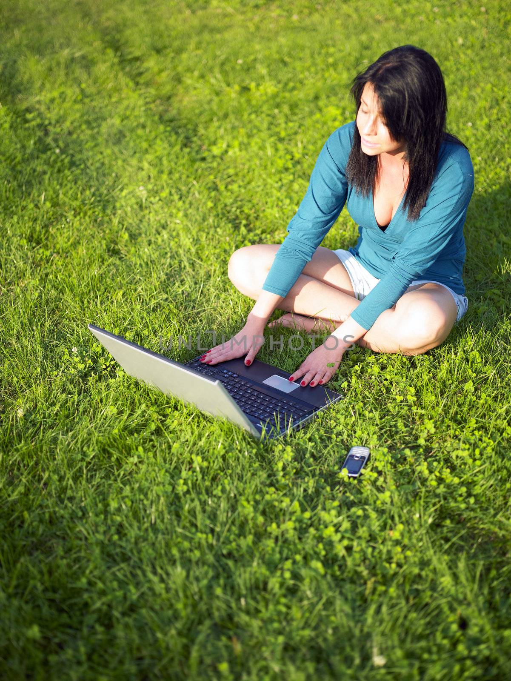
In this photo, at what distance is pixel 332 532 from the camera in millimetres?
2072

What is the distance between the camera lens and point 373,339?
119 inches

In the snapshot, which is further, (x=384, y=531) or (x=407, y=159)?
(x=407, y=159)

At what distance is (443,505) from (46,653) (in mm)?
1465

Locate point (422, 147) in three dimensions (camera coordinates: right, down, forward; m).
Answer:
(0.72, -0.83, 2.54)

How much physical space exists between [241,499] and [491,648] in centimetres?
95

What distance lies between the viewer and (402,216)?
9.16 feet

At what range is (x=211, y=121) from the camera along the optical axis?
5.71m

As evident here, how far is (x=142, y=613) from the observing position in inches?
73.4

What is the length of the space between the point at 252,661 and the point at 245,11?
868 centimetres

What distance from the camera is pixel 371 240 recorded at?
3.14 m

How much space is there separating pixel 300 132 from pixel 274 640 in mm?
4512

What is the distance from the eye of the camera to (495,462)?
2398 millimetres

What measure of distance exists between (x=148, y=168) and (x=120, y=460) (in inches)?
120

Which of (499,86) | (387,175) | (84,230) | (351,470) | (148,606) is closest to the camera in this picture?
(148,606)

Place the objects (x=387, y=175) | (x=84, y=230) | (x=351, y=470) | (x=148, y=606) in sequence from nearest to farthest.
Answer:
1. (x=148, y=606)
2. (x=351, y=470)
3. (x=387, y=175)
4. (x=84, y=230)

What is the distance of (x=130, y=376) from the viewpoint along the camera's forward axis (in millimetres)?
2877

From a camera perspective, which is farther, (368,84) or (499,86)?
(499,86)

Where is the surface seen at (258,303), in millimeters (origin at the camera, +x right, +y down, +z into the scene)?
(17, -191, 3029)

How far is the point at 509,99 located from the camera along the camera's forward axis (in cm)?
552

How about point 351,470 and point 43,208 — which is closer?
point 351,470

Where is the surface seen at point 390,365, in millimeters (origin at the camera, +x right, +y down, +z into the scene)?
(679, 127, 2963)

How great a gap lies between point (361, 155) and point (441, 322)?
871mm
